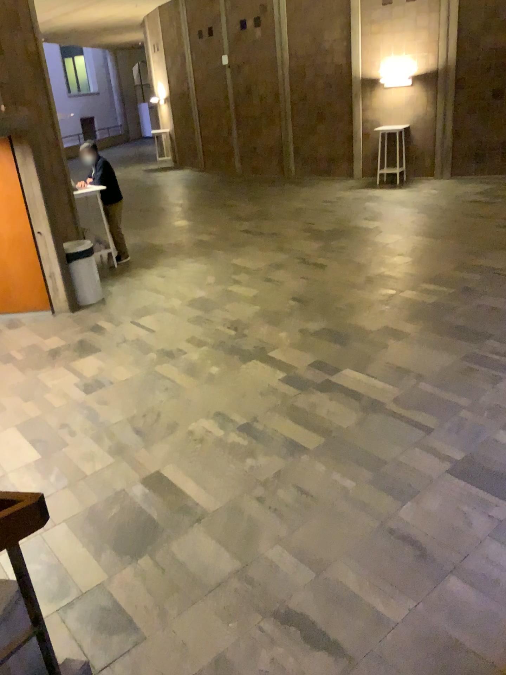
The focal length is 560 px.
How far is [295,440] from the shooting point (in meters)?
3.90

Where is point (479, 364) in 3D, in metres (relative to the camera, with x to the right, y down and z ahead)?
(1.88, 0.28, 4.62)

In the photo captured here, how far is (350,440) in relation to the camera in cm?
384

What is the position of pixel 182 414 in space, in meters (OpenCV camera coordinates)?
(-0.54, 0.65, 4.36)

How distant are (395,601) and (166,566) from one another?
117 cm

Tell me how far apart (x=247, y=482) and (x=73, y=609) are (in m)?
1.23

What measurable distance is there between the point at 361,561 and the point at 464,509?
0.70m

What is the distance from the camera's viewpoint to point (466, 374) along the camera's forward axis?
4492 millimetres

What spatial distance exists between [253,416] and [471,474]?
1581 mm

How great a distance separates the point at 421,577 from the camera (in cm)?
276

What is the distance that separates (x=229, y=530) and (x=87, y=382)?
7.51 feet

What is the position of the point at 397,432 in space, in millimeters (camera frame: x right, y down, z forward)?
(1008, 705, 3869)

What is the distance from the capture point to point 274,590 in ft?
9.09

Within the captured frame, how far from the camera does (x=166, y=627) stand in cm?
263

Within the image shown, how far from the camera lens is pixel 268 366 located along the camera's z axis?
4926 millimetres

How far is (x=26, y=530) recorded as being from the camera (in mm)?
2000

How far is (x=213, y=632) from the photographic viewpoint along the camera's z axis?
2.59 meters

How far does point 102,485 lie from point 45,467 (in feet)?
1.73
